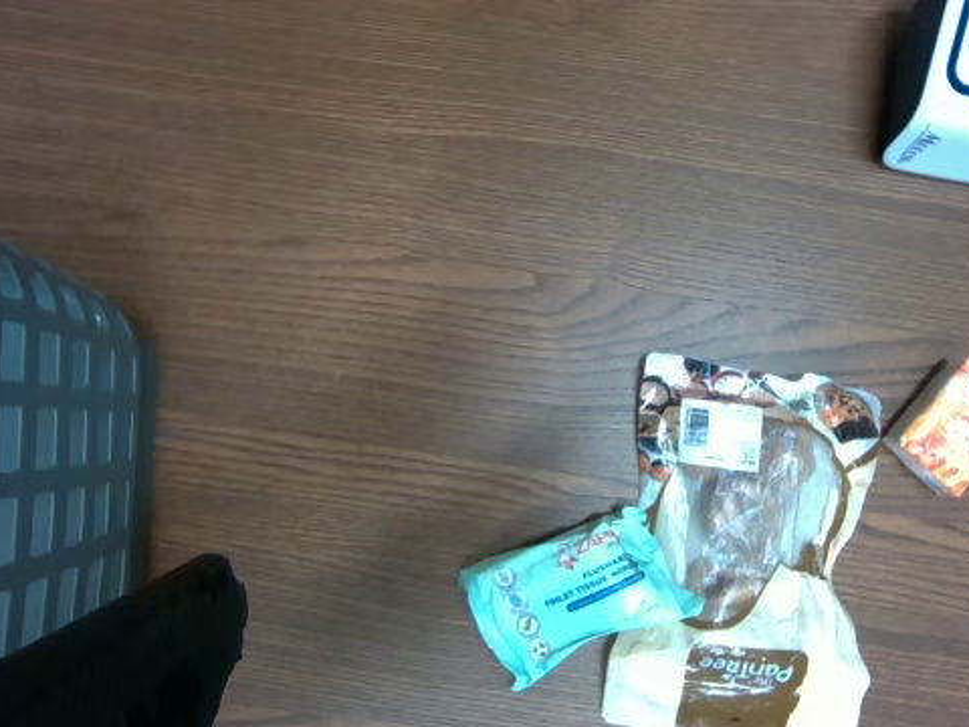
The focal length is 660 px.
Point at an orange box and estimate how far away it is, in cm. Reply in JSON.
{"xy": [963, 414], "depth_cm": 40.3}
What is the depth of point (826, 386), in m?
0.425
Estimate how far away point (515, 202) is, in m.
0.428
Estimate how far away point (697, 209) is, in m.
0.436
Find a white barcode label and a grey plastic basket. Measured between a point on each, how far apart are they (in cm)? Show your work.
White barcode label: at (721, 435), depth ≈ 39.8 cm
Grey plastic basket: at (39, 356), depth ≈ 28.3 cm
Gap across the image ≈ 32.5 cm
Depth gap = 39.8 - 28.3 = 11.5 cm
Straight-line distance = √(gap across the image² + depth gap²) = √(32.5² + 11.5²) = 34.5 cm
